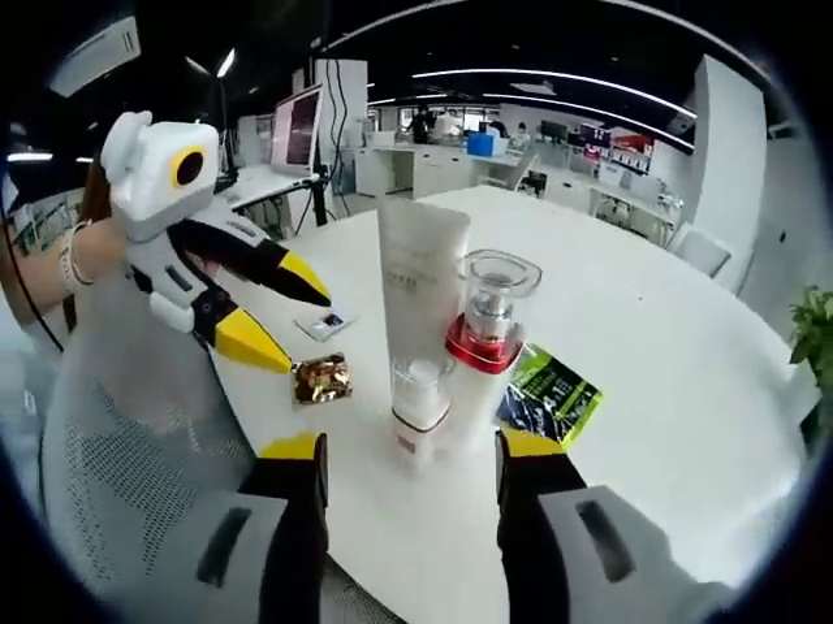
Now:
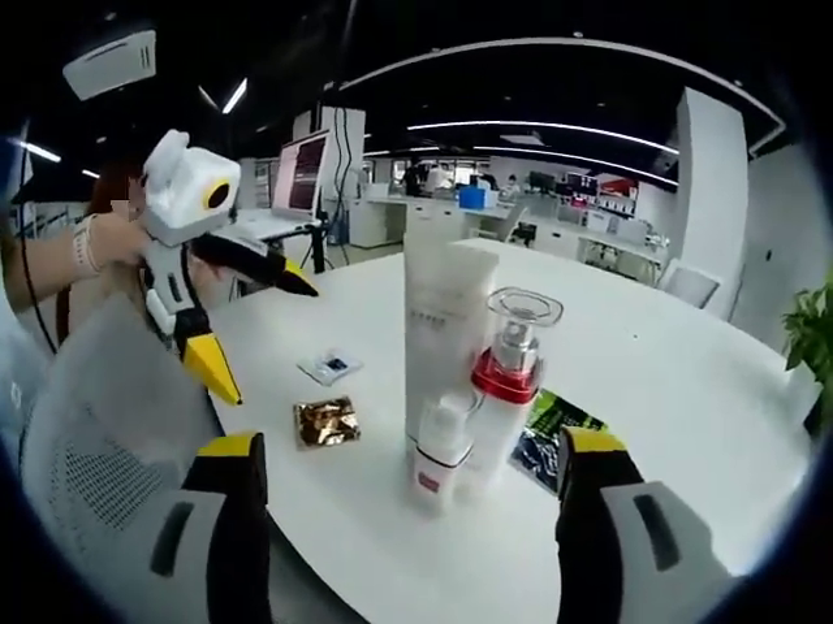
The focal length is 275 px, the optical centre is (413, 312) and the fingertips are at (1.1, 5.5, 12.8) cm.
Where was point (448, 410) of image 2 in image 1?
[416, 378]
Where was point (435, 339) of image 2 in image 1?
[408, 302]
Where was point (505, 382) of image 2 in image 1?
[477, 351]
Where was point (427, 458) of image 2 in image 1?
[402, 421]
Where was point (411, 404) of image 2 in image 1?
[394, 364]
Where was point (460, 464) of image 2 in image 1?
[433, 429]
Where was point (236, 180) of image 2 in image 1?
[211, 147]
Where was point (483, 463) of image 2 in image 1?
[461, 427]
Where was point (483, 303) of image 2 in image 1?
[454, 267]
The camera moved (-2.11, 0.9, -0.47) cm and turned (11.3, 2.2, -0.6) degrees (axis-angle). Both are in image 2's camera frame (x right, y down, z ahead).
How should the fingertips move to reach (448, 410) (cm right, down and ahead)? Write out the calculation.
In image 1: (416, 378)
Lens distortion: small
Without the rotation = (416, 378) rotated by (-11.3, -2.2, 0.6) degrees = (404, 439)
Parallax in x = 404 - 448 = -44 px
Pixels from centre = 404 - 413 = -9 px
Depth = (focal length * move right - pixels from centre * move ahead) / parallax = (275 * (-2.11) - (-9) * (-0.47)) / (-44) = (-580.25 - 4.23) / (-44) = -584.48 / (-44) = 13.3 cm
Right of the camera ≈ 1.8 cm
Down from the camera ≈ 5.0 cm
Offset = (right, down, depth) - fingertips = (1.8, 5.0, 13.3) - (1.1, 5.5, 12.8) = (0.7, -0.5, 0.5) cm
If I closed now, would that point be between the fingertips? maybe
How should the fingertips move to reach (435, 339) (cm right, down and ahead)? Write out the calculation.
In image 1: (408, 302)
Lens distortion: small
Without the rotation = (408, 302) rotated by (-11.3, -2.2, 0.6) degrees = (397, 357)
Parallax in x = 397 - 435 = -38 px
Pixels from centre = 397 - 413 = -16 px
Depth = (focal length * move right - pixels from centre * move ahead) / parallax = (275 * (-2.11) - (-16) * (-0.47)) / (-38) = (-580.25 - 7.52) / (-38) = -587.77 / (-38) = 15.5 cm
Right of the camera = (x - centre x) * depth / focal length = (435 - 413) * 15.5 / 275 = 1.2 cm
Down from the camera = (y - centre y) * depth / focal length = (339 - 312) * 15.5 / 275 = 1.5 cm
Offset = (right, down, depth) - fingertips = (1.2, 1.5, 15.5) - (1.1, 5.5, 12.8) = (0.1, -4.0, 2.7) cm
If I closed now, would that point be between the fingertips? no
